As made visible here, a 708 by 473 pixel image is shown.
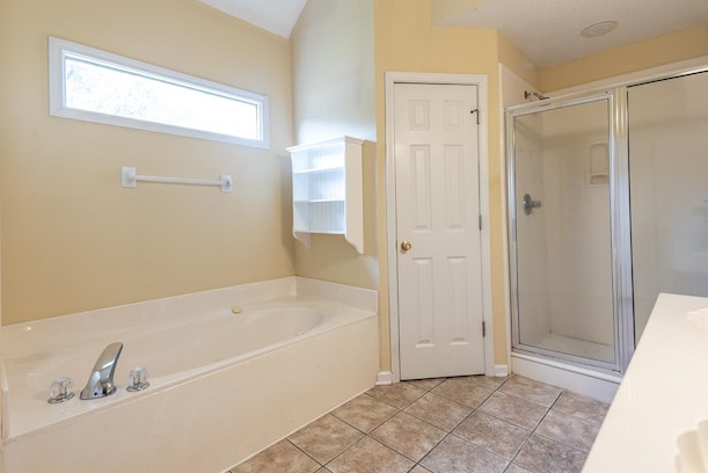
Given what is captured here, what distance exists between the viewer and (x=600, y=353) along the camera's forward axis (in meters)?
2.25

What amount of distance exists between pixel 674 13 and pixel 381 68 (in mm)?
1895

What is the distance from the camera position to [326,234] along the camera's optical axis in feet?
8.82

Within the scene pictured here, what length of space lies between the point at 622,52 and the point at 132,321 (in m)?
3.95

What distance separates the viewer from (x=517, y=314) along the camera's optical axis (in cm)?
247

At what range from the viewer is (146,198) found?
2.14 metres

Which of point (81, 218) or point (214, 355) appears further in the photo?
point (214, 355)

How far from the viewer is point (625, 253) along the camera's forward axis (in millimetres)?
2124

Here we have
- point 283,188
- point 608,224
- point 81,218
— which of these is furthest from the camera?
point 283,188

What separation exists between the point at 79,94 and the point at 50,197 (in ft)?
1.97

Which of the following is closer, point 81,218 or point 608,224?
point 81,218

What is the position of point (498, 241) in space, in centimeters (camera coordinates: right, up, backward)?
(100, -4, -240)

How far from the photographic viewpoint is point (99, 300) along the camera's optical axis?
1.96 meters

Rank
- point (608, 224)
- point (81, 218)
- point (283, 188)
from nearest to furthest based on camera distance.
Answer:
point (81, 218) → point (608, 224) → point (283, 188)

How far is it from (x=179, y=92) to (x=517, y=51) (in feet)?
8.12

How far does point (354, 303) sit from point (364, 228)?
54 cm

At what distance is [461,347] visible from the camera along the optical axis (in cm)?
240

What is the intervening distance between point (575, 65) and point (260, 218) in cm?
288

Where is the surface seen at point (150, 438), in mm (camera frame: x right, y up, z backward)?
(-791, -784, -1334)

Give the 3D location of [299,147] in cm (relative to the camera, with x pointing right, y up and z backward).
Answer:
(-41, 66, -258)

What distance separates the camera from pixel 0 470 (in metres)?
1.02

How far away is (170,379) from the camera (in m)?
1.42

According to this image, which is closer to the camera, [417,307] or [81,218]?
[81,218]
